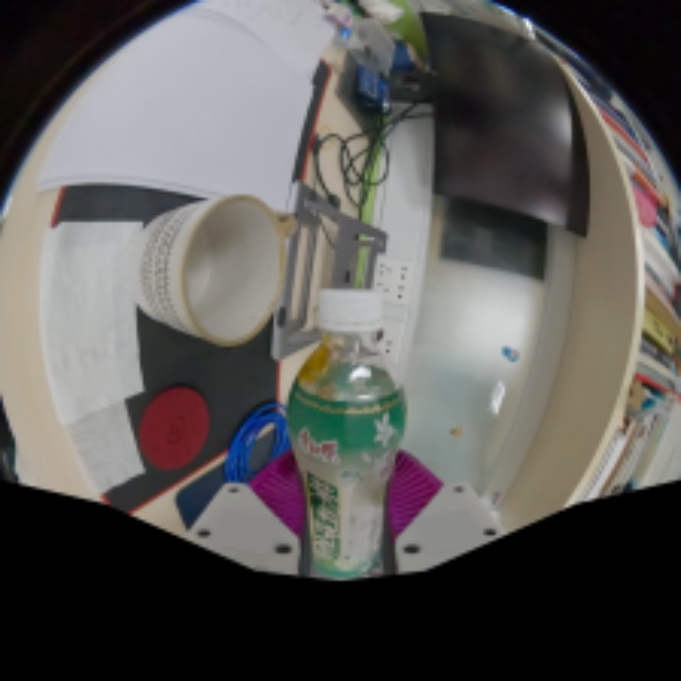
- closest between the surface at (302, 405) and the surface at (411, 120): surface at (302, 405)
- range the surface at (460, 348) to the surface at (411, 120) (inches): 20.0
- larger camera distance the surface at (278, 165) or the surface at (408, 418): surface at (408, 418)
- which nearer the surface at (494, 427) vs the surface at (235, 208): surface at (235, 208)
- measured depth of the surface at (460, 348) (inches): 19.3
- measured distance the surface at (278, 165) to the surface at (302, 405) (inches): 10.5
